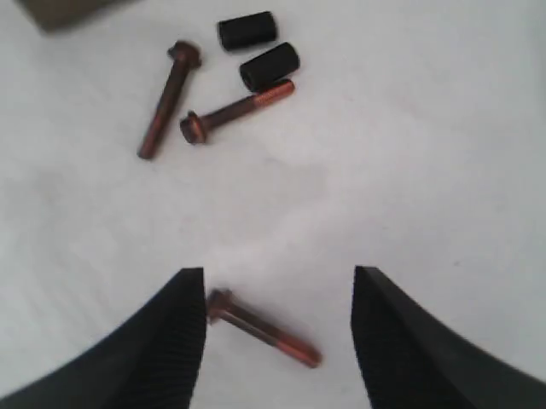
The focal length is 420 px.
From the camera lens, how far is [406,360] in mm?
78

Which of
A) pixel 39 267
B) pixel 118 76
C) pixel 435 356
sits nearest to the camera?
pixel 435 356

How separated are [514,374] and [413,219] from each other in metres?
0.18

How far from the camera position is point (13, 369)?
0.686 ft

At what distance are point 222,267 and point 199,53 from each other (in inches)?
4.86

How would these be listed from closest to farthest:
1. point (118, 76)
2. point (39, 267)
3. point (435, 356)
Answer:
point (435, 356) → point (39, 267) → point (118, 76)

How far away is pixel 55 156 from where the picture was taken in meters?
0.23

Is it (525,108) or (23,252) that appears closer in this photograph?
(23,252)

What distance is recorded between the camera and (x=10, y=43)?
0.25m

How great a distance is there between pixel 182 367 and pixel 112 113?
18.4cm

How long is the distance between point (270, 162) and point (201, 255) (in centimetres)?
6.5

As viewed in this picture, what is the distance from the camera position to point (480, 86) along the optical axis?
0.26m

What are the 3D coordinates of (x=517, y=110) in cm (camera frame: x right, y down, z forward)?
(14.6, -4.6, 25.6)

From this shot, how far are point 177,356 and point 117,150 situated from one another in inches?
6.74

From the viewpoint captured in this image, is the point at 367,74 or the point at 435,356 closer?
the point at 435,356

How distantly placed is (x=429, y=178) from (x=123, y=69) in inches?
7.50

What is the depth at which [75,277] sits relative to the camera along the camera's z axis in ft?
0.73

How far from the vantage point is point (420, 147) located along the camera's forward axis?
249 mm

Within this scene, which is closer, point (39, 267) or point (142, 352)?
point (142, 352)

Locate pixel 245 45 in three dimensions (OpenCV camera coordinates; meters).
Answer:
(-0.017, -0.082, 0.245)

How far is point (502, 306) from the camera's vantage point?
242 mm

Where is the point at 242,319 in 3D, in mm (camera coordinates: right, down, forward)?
(-16, 68, 216)

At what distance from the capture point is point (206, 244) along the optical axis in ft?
0.76
